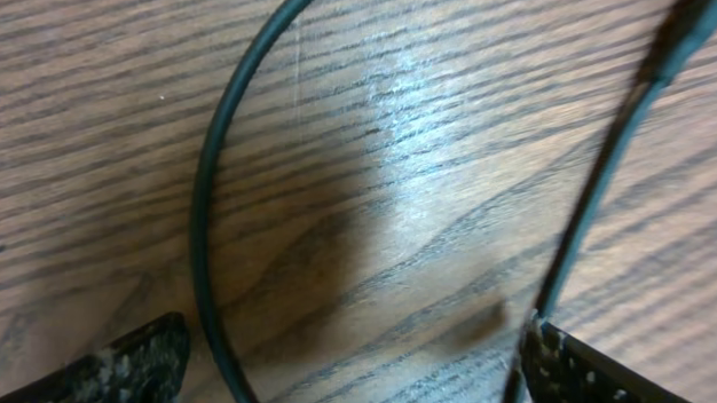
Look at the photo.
What's the straight distance from pixel (138, 219) over to pixel (266, 26) in centimetres? Leave out the unit.
=> 6
which one closer to camera, pixel (575, 385) or pixel (537, 76)?
=> pixel (575, 385)
How far is it from pixel (575, 385) over to pixel (38, 99) in centimetres? Leave out the unit.
=> 14
